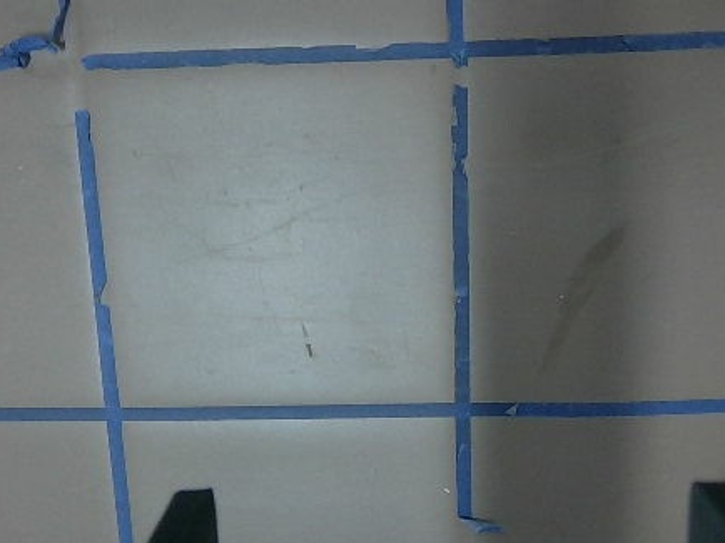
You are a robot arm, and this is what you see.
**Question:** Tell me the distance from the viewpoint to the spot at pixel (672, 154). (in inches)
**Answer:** 18.7 in

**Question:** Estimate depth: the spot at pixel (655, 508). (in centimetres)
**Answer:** 53.5 cm

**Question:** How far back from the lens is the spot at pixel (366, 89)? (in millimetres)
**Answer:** 479 mm

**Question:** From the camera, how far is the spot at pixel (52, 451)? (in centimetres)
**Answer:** 55.6 cm

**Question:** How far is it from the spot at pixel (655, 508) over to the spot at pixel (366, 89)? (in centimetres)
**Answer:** 34.5 cm

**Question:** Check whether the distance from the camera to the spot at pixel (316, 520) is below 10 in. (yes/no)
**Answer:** no

